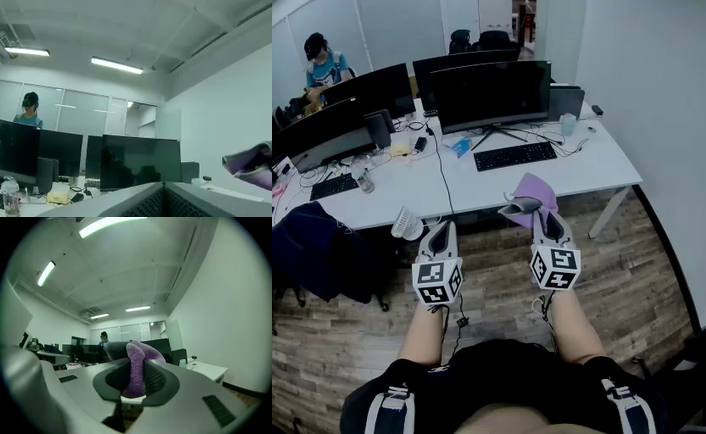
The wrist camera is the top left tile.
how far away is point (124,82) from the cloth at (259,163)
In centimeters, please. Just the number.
396.8

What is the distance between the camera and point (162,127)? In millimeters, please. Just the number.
3792

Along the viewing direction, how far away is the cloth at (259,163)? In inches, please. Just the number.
5.5

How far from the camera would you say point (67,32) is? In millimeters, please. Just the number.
3128

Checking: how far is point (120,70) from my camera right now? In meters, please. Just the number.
4.016

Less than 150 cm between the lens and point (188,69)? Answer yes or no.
no

